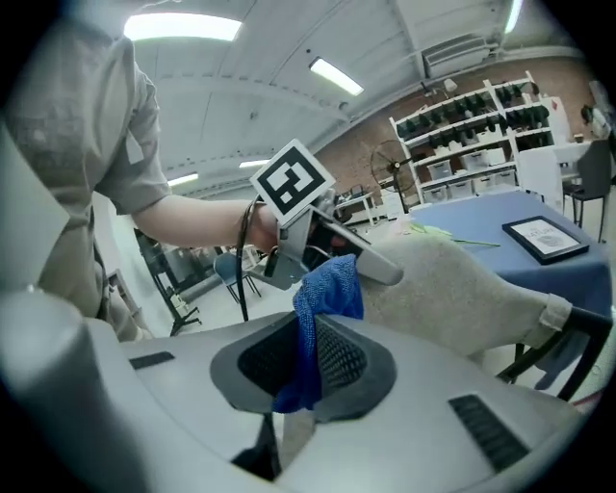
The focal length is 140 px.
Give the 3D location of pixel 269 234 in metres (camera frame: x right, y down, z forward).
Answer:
(-0.051, -0.011, 0.189)

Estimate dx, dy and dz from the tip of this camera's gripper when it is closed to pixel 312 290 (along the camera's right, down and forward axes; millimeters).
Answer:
(9, -24, -19)

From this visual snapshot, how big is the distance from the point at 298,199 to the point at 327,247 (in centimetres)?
6.1

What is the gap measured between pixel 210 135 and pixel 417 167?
3974 millimetres

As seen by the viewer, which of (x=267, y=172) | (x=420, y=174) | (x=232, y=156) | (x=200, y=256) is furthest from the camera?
(x=200, y=256)

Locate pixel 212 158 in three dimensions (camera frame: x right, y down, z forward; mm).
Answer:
(-2149, -1881, 2645)

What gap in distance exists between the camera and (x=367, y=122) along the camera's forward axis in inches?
111.54

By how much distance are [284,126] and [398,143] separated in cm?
260.6

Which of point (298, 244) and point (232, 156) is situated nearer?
point (298, 244)

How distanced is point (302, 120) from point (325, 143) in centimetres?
115.7

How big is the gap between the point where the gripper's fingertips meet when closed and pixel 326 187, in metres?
0.113

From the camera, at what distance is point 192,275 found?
3486 mm

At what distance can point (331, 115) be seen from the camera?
2.579 metres

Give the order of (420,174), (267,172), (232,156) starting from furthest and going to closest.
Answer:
(232,156), (420,174), (267,172)

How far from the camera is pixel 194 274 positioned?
11.617 ft

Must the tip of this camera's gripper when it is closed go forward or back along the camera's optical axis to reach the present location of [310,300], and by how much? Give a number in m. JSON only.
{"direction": "back", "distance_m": 0.021}

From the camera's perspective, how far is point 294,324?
0.273 feet

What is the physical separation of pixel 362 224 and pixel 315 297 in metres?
4.124

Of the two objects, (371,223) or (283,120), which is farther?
(371,223)

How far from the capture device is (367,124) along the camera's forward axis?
2860 mm

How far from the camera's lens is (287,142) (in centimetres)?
359.1

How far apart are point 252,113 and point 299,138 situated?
188.6cm

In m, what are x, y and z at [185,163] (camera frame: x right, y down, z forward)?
(-2.542, -1.639, 2.253)

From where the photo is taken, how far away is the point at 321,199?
157 millimetres

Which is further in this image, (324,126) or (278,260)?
(324,126)

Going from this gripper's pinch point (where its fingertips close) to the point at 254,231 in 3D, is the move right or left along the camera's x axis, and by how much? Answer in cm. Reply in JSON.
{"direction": "left", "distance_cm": 6.8}

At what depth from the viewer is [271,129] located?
2687 millimetres
